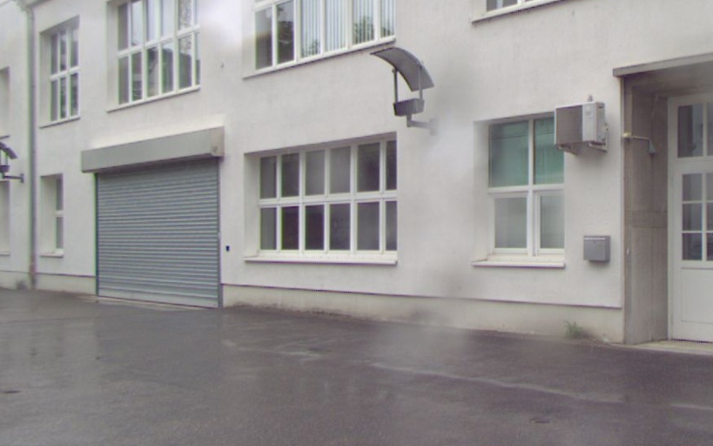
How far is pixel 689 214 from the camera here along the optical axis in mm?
12179

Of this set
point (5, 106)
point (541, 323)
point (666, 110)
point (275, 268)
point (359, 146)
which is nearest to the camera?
point (666, 110)

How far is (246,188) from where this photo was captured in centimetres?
1835

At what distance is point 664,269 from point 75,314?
1154 centimetres

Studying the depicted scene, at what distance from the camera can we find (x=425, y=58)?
46.2 ft

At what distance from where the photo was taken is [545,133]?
1300 cm

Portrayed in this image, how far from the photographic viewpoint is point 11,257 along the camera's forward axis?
2833 cm

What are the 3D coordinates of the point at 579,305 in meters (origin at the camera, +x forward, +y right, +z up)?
(11.71, 3.10, -1.10)

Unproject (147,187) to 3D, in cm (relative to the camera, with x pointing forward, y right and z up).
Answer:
(2163, -499, 80)

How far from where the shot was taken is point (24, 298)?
77.0 feet

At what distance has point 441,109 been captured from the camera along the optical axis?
1377 centimetres

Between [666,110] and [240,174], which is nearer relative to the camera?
[666,110]

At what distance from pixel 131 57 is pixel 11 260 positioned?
25.5ft

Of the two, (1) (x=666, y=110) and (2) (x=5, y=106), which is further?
(2) (x=5, y=106)

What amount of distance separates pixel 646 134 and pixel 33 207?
21.0 m

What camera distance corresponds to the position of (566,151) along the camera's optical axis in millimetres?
11805

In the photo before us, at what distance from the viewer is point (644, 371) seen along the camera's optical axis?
9.03 meters

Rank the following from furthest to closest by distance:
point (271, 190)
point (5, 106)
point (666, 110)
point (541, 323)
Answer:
point (5, 106), point (271, 190), point (541, 323), point (666, 110)

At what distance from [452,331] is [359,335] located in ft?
4.58

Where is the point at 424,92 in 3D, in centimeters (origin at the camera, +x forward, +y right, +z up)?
(1408, 113, 204)

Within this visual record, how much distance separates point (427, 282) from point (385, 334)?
156 cm

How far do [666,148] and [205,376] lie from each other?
6677 millimetres
